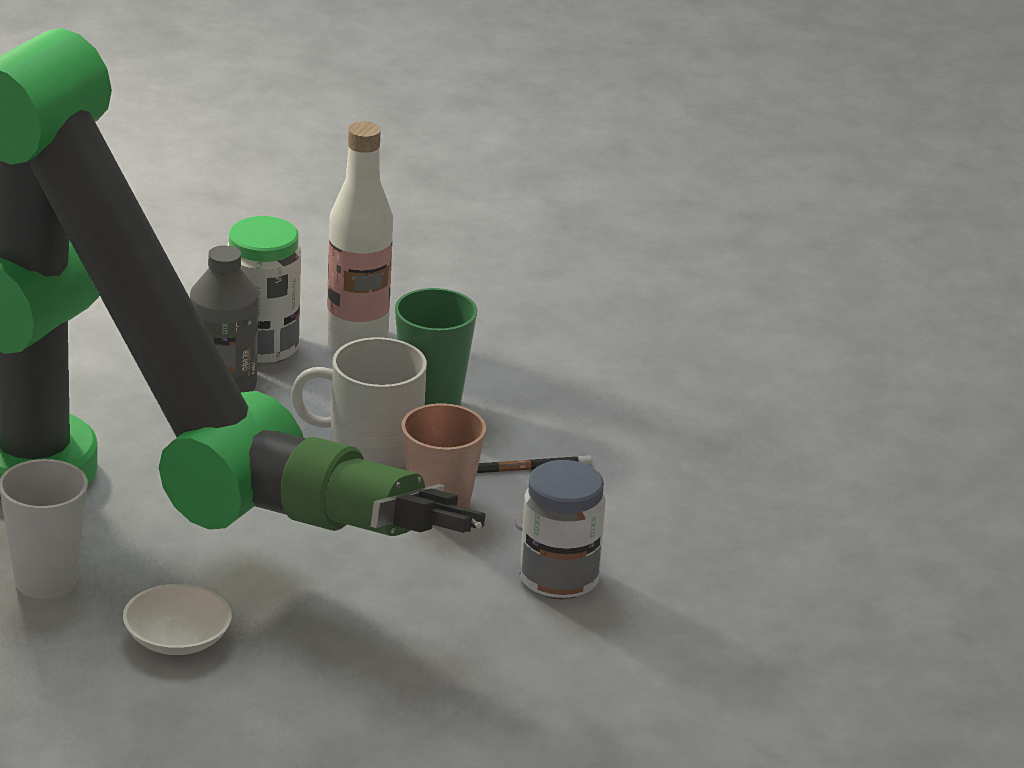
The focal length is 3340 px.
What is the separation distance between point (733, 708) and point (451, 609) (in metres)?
0.265

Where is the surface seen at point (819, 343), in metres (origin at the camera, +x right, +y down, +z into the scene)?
(0.301, -0.040, 3.269)

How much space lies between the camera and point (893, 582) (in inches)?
115.33

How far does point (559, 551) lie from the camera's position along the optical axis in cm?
284.7

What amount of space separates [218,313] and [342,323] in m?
0.154

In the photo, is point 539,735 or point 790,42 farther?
point 790,42

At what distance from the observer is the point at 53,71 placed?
2.761 m

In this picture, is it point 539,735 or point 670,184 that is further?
point 670,184

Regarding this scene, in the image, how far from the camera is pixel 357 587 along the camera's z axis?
2.879m

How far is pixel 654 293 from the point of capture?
3.334 meters

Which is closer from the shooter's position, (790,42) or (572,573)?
(572,573)

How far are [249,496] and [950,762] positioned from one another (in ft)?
2.031

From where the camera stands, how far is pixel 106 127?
3571 millimetres

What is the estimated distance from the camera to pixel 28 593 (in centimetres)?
284.0

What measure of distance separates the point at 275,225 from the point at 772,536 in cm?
56.3

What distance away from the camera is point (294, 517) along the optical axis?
278.9 centimetres

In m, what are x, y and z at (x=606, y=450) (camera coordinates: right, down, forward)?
(0.087, 0.061, 3.085)

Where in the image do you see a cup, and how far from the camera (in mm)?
(44, 524), 2789 mm
